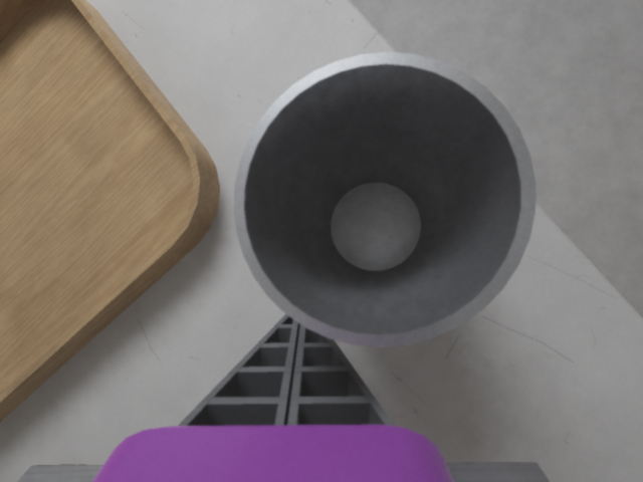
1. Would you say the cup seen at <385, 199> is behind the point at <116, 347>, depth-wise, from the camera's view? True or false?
false
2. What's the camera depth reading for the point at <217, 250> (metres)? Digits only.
0.170
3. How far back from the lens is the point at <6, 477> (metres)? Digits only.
0.190
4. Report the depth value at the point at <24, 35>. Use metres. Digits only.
0.199
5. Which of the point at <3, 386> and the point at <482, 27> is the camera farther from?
point at <482, 27>
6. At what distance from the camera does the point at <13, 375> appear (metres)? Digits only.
0.189
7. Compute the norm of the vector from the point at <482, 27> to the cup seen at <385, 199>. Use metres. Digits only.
1.096
